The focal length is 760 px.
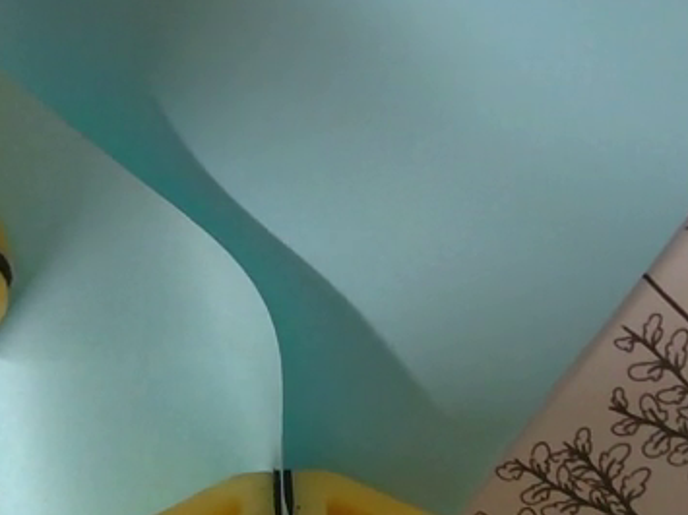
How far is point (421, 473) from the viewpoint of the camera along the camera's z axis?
3.64 inches

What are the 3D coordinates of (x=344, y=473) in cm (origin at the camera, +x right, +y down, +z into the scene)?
(0.0, 2.6, 9.4)

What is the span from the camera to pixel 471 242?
9.0cm

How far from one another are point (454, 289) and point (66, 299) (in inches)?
1.97

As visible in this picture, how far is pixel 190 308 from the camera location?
9.5 cm

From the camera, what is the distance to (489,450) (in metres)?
0.091

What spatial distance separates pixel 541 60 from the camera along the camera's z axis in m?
0.087

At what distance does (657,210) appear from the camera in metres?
0.086

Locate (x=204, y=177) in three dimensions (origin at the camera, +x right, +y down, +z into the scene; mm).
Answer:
(-18, -10, 94)

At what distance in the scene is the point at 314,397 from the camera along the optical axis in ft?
0.307

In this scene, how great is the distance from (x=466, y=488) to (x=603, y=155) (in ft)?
0.137

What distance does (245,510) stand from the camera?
81 millimetres

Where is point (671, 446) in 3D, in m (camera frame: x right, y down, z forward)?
(0.036, 0.021, 0.089)

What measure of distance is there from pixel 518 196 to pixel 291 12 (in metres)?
0.035

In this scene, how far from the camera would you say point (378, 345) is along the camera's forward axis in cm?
9.2

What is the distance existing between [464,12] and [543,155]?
1.9 cm

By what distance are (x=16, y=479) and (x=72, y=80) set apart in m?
0.055

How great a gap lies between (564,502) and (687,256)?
3.1cm
